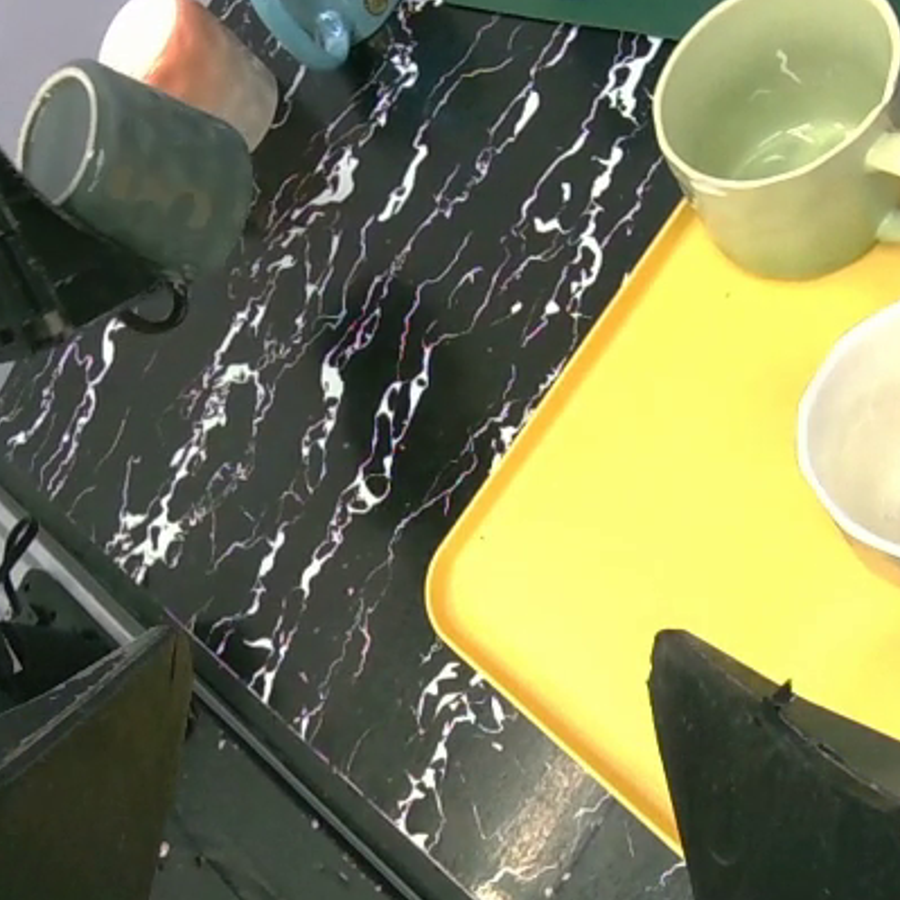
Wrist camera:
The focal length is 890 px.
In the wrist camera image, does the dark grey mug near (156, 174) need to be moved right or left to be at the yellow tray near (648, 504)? right
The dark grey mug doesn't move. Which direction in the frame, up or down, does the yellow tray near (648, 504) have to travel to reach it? up
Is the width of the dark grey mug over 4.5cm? yep
